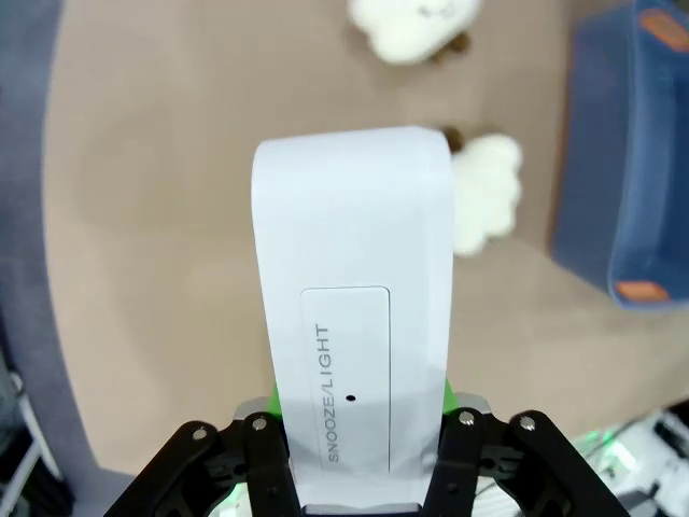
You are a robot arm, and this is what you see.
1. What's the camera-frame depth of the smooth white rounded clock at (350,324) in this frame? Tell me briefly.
Approximately 9.0 cm.
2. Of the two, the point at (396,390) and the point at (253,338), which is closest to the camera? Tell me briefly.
The point at (396,390), it seems.
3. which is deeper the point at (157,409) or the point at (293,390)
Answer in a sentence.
The point at (157,409) lies farther out.
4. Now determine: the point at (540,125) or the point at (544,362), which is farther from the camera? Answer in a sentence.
That would be the point at (544,362).
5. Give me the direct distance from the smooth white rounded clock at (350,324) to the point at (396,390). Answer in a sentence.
It comes to 2.3 cm.
